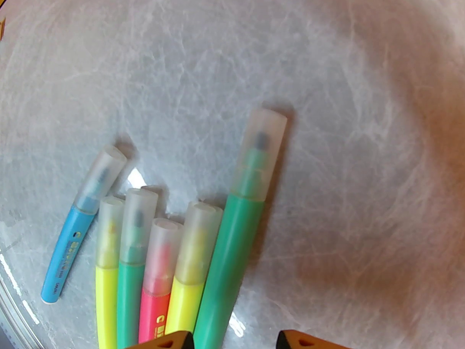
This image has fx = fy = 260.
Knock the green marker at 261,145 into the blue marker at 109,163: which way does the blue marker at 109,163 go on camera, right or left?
left
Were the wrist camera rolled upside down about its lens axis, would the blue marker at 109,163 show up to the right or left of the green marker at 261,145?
right
